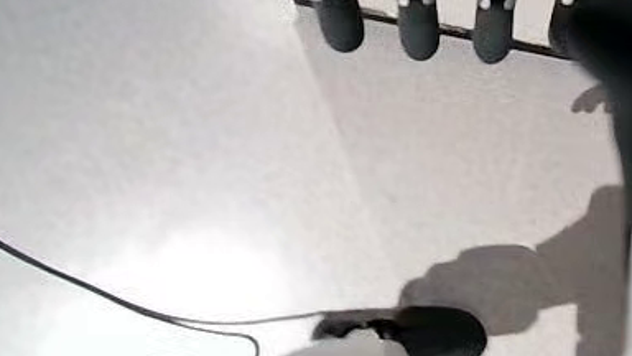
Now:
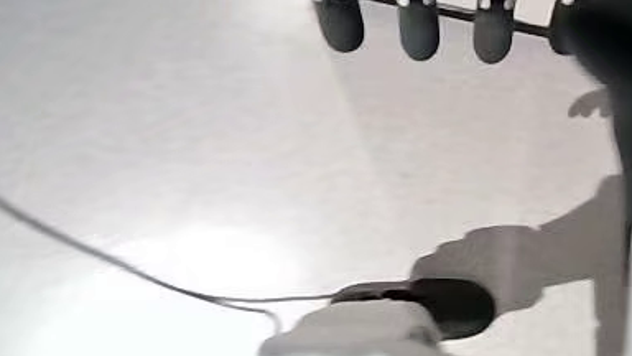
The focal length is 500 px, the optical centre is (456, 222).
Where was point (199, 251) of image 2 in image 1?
[179, 277]
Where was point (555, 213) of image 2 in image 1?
[551, 232]
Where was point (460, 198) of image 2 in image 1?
[450, 220]
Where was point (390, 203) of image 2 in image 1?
[378, 226]
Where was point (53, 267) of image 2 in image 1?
[27, 295]
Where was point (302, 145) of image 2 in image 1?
[286, 166]
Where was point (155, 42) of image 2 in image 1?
[136, 60]
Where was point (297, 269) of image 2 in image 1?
[279, 296]
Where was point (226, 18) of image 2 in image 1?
[210, 36]
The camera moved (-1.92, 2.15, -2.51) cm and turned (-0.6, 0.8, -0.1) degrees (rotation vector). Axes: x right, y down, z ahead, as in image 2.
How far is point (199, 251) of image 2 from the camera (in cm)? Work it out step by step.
Match in image 1: (179, 277)
Lens distortion: small
With the camera's turn undone = (179, 277) rotated by (0.6, -0.8, 0.1) degrees = (170, 272)
Parallax in x = 170 - 199 = -29 px
Pixels from centre = 170 - 456 = -286 px
Depth = (focal length · move right - pixels from centre · move ahead) / parallax = (500 · (-1.92) - (-286) · (-2.51)) / (-29) = (-960 - 717.86) / (-29) = -1677.86 / (-29) = 57.9 cm
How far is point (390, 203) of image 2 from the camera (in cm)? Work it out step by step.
Match in image 1: (378, 226)
Lens distortion: small
With the camera's turn undone = (378, 226) rotated by (0.6, -0.8, 0.1) degrees = (371, 221)
Parallax in x = 371 - 390 = -19 px
Pixels from centre = 371 - 456 = -85 px
Depth = (focal length · move right - pixels from centre · move ahead) / parallax = (500 · (-1.92) - (-85) · (-2.51)) / (-19) = (-960 - 213.35) / (-19) = -1173.35 / (-19) = 61.8 cm
